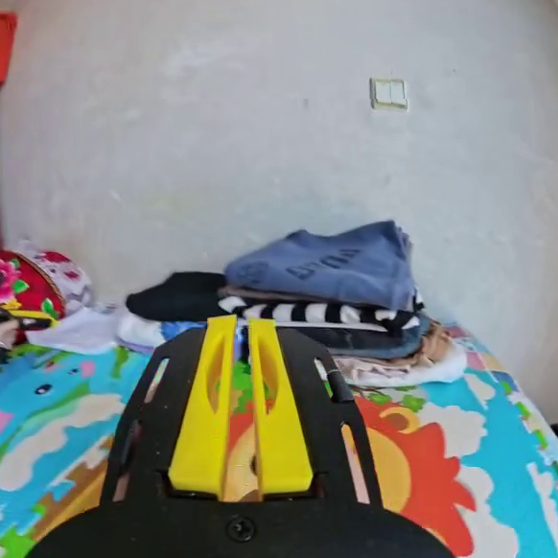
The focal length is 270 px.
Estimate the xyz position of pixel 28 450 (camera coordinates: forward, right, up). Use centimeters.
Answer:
(30.1, -48.8, -32.0)

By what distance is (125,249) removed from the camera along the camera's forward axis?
109.0cm

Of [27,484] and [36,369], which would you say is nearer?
[27,484]

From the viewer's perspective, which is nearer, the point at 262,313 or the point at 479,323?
the point at 262,313

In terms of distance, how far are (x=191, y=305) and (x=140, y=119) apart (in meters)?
0.833

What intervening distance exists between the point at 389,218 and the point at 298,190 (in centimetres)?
32.4

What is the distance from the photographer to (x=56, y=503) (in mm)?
214

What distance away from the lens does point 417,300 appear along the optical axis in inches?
20.40

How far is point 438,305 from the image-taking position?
0.936m

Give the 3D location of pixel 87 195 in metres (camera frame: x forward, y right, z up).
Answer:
(1.045, -0.878, 0.432)

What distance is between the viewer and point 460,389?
51.4cm

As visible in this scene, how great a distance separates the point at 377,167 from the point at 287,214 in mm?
350

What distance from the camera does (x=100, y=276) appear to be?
114.7 cm

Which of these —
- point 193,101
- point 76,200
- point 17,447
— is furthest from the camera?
point 76,200

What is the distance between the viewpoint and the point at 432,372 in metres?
0.525

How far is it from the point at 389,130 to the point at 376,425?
2.861ft

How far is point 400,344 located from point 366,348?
0.073 meters

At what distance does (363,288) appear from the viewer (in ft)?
1.629

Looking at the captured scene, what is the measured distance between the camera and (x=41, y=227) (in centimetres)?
112.4

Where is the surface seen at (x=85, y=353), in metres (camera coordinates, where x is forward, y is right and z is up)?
(0.696, -0.619, -0.223)

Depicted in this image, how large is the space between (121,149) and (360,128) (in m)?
0.936

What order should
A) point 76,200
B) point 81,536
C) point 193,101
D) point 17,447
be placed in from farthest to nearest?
point 76,200 → point 193,101 → point 17,447 → point 81,536

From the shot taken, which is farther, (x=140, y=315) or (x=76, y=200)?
(x=76, y=200)
